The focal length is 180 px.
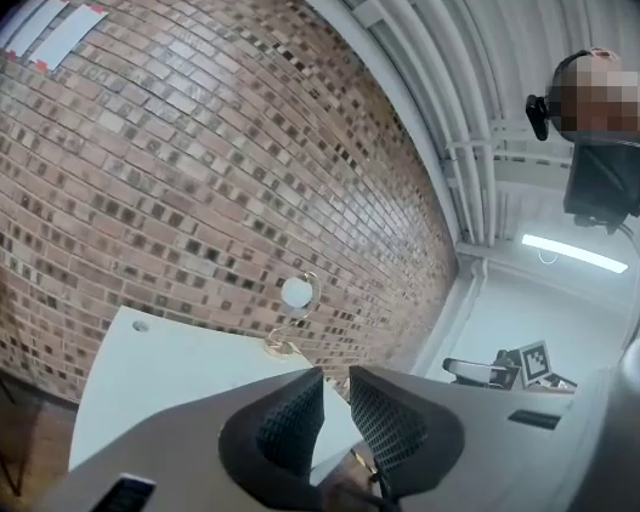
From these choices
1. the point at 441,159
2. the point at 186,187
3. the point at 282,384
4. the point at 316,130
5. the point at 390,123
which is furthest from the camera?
the point at 441,159

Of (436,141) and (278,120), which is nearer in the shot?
(278,120)

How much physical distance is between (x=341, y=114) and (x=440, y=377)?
350.7 cm

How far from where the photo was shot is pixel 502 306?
2.092 meters

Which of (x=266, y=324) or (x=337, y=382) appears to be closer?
(x=266, y=324)

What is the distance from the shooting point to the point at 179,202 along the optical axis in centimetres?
56.9

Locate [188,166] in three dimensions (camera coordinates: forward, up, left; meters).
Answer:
(0.559, 0.324, 0.468)

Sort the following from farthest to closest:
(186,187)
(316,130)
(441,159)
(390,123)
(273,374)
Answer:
1. (441,159)
2. (390,123)
3. (316,130)
4. (273,374)
5. (186,187)

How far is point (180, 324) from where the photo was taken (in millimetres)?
592

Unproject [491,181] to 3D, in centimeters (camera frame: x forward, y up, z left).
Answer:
(124.7, 74.5, -156.5)

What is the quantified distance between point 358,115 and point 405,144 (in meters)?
0.511

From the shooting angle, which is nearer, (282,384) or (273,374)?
(282,384)

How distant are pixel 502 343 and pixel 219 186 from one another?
3.764 meters

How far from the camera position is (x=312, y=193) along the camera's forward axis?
87.1 centimetres

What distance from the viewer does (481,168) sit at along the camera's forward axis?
4.440 ft

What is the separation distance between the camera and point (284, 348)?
0.808 meters

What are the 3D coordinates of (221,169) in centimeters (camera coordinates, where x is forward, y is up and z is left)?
(62.6, 32.9, 37.0)

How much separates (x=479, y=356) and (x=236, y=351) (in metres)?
3.331

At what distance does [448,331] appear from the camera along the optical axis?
247.8 cm

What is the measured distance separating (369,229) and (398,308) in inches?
39.01

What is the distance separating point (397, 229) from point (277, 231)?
0.967 meters

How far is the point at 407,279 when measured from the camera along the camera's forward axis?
5.410 feet

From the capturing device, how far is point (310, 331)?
1058mm
